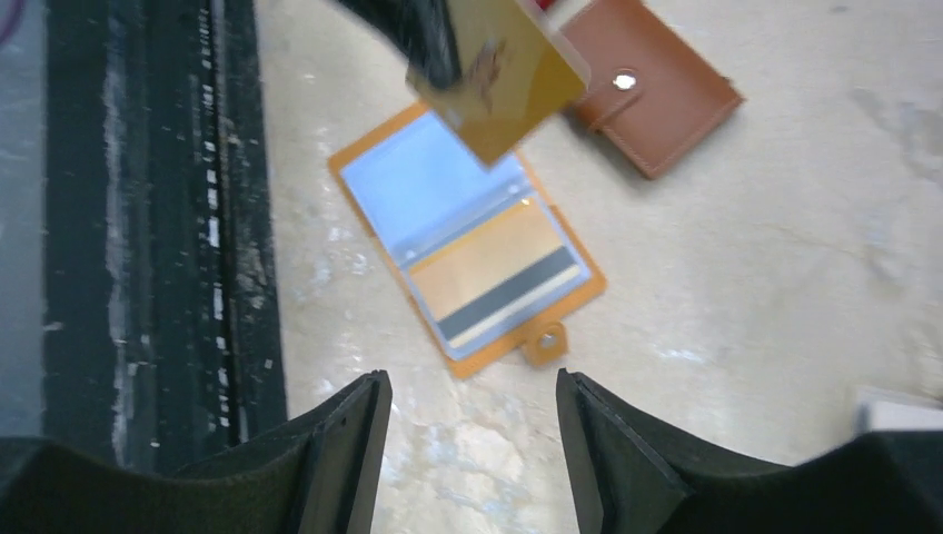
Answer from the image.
Input: Hey, is the card holder at (489, 261) within 33 centimetres of your fingertips right now?
Output: Yes.
Input: On which side, left or right, of the fingers is the brown wallet?
Output: Right, I think.
Input: What's the range from the camera to the brown wallet (centimeters)?
Output: I'd say 27.4 centimetres.
